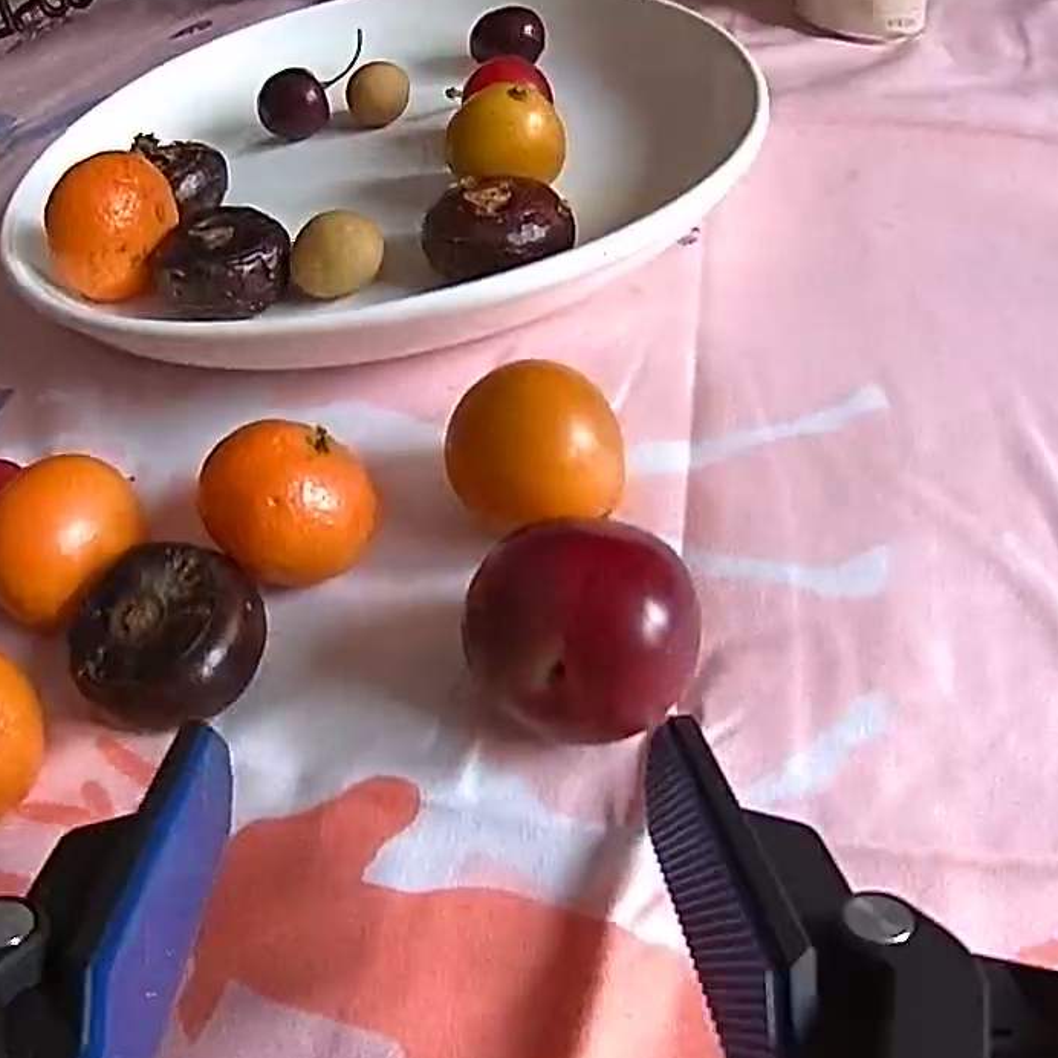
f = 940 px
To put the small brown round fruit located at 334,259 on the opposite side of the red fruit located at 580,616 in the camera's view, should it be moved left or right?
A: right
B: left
A: right
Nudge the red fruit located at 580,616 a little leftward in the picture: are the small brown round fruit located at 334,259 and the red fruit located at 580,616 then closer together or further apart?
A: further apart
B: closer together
B: closer together
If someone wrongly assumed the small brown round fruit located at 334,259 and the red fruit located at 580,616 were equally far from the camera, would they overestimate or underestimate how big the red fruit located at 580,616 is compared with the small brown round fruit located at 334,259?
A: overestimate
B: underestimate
A: overestimate
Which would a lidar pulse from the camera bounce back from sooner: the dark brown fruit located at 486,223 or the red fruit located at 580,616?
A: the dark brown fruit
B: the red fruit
B: the red fruit
